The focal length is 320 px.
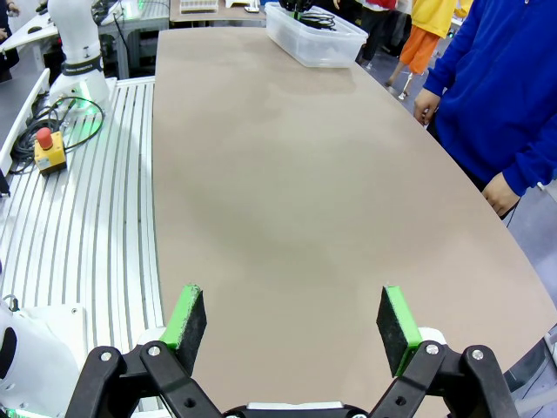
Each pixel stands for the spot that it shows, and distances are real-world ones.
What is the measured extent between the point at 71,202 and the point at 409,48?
3111 mm

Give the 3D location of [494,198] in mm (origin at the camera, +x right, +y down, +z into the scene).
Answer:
(533, -44, 659)

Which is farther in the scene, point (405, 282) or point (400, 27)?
point (400, 27)

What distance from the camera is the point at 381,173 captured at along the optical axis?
53.2 centimetres

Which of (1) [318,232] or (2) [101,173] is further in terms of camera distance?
(2) [101,173]

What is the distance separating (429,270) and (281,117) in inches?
15.50

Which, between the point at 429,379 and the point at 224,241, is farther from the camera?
the point at 224,241

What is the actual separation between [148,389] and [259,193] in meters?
0.382

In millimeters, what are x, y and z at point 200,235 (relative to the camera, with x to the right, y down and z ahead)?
(-102, 26, 396)

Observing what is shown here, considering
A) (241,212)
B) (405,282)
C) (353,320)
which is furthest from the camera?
(241,212)

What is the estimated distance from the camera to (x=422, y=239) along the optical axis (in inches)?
17.57

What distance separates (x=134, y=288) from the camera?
48.4 cm

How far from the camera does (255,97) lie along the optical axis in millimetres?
641

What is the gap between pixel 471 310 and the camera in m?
0.373

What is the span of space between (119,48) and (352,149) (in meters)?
1.797

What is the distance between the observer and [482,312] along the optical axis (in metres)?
0.372

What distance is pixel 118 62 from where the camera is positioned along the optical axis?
167.2 centimetres

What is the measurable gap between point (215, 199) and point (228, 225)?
5.0cm

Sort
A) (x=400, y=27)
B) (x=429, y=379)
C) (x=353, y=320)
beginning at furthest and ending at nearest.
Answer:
(x=400, y=27) → (x=353, y=320) → (x=429, y=379)

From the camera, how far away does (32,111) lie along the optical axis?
2.334 feet

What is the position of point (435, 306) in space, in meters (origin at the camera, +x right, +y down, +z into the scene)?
(0.205, 0.121, 0.371)

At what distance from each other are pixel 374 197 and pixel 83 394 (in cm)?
47.9

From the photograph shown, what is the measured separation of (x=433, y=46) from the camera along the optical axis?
2.457 metres
